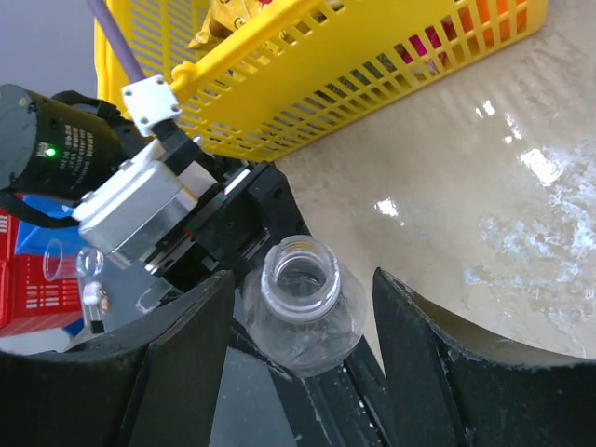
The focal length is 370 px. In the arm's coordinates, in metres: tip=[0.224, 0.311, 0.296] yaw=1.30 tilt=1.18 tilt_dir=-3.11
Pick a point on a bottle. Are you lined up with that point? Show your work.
Bottle: pixel (304, 302)
Spot straight below the gripper: (301, 273)
Offset right in the picture ≈ 0.008 m
Offset up in the picture ≈ -0.012 m
Picture right, in the arm's axes = (cos(yaw), sin(yaw)) = (cos(1.30), sin(1.30)) = (0.267, 0.964)
Picture up, in the arm's axes = (-sin(yaw), cos(yaw)) = (-0.964, 0.267)
Move = offset right × picture right + offset up × picture up = 0.008 × (0.267, 0.964) + (-0.012) × (-0.964, 0.267) = (0.014, 0.005) m
New position = tip + move = (0.224, 0.311) + (0.014, 0.005) = (0.238, 0.316) m
Distance to move = √(0.014² + 0.005²) = 0.015 m
Lined up (within 0.02 m)? 0.015 < 0.02, so yes
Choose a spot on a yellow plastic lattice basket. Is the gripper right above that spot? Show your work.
Yellow plastic lattice basket: pixel (257, 100)
Spot straight below the gripper: (301, 273)
Offset right in the picture ≈ -0.155 m
Offset up in the picture ≈ 0.195 m
Picture right, in the arm's axes = (cos(yaw), sin(yaw)) = (cos(1.30), sin(1.30)) = (0.267, 0.964)
Picture up, in the arm's axes = (-sin(yaw), cos(yaw)) = (-0.964, 0.267)
Move = offset right × picture right + offset up × picture up = -0.155 × (0.267, 0.964) + 0.195 × (-0.964, 0.267) = (-0.229, -0.097) m
New position = tip + move = (0.224, 0.311) + (-0.229, -0.097) = (-0.005, 0.214) m
Distance to move = √((-0.229)² + (-0.097)²) = 0.249 m
Lined up (within 0.02 m)? 0.249 ≥ 0.02, so no
